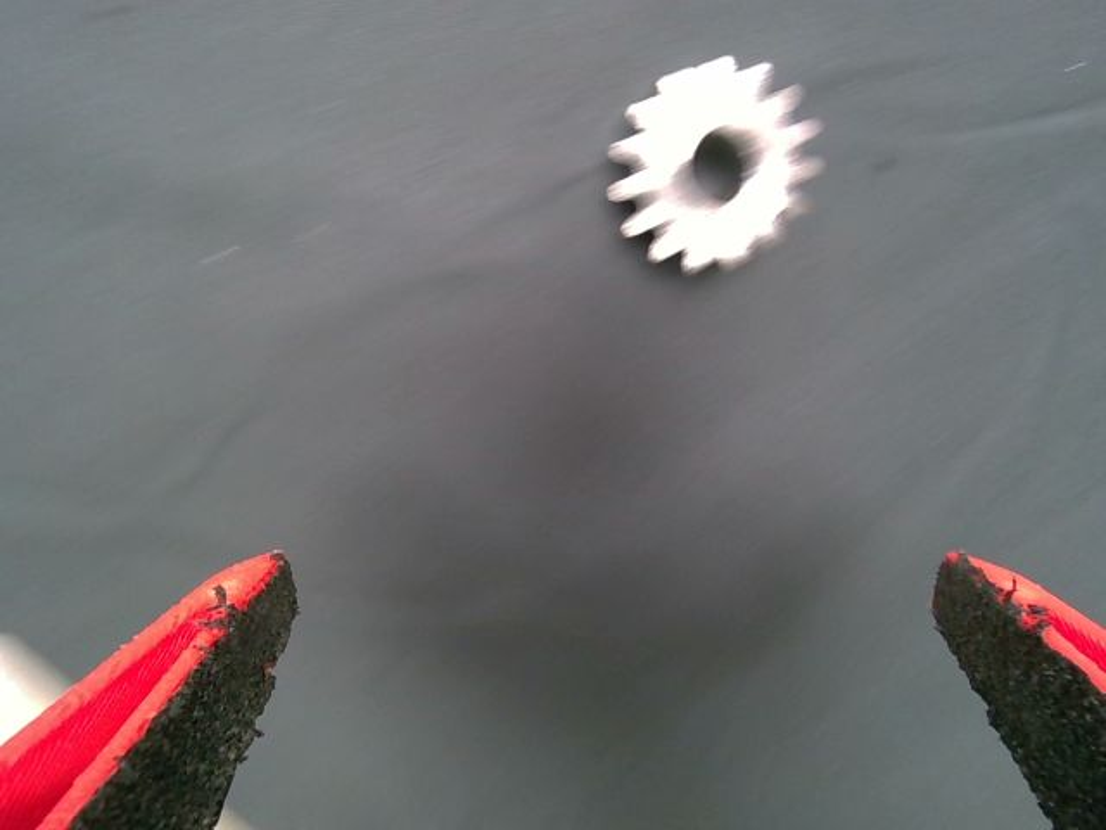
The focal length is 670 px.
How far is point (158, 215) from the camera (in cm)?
15.8
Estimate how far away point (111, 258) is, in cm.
16.0
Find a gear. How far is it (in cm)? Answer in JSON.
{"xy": [712, 102], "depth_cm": 15.4}
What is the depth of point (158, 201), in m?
0.157
